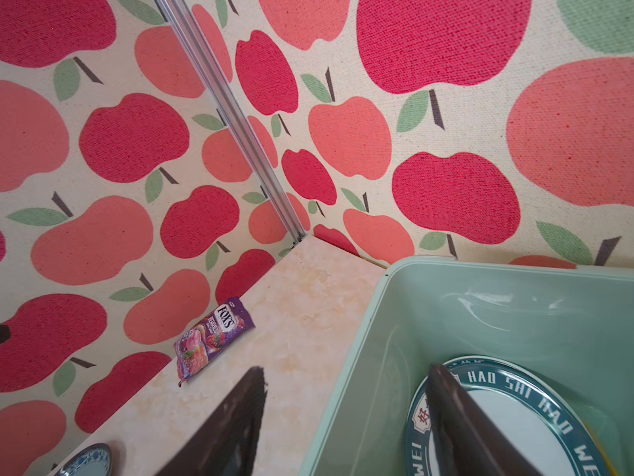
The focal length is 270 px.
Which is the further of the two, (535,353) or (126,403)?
(126,403)

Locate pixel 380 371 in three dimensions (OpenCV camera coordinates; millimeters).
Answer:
(66, 126, 270)

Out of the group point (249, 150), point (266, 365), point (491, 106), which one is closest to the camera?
point (491, 106)

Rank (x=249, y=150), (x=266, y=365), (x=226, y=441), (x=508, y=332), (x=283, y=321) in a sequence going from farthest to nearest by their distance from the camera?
1. (x=249, y=150)
2. (x=283, y=321)
3. (x=266, y=365)
4. (x=508, y=332)
5. (x=226, y=441)

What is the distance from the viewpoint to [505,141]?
0.262m

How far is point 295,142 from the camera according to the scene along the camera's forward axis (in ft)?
1.849

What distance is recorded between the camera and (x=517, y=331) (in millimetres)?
269

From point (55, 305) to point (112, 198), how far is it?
21.2 cm

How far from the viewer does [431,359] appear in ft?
1.167

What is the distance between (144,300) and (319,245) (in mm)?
419

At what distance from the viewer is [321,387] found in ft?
1.472

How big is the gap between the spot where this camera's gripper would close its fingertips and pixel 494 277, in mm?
224

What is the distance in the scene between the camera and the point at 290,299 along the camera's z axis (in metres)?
0.629

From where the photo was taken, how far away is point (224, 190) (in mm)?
700

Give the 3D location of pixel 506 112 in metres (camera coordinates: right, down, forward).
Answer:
(0.193, -0.119, 0.246)

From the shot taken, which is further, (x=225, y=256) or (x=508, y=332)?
(x=225, y=256)

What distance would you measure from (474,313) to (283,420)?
0.336 m

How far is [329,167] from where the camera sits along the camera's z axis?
531 millimetres

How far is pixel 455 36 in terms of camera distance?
0.242 meters

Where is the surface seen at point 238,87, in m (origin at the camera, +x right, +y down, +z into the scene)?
(-0.168, -0.309, 0.593)

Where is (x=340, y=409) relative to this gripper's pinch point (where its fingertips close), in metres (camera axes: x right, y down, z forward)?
(0.011, 0.086, 0.128)

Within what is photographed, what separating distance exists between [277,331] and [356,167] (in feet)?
1.158

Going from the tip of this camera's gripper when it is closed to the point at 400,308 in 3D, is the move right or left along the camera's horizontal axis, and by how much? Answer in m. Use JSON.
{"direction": "right", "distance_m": 0.088}

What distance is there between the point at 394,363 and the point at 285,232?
0.594 m

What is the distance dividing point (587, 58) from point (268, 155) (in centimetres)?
60.7

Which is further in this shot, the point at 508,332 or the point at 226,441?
the point at 508,332

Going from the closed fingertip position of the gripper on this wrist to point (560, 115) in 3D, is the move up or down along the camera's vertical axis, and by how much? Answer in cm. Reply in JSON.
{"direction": "up", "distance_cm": 15.1}
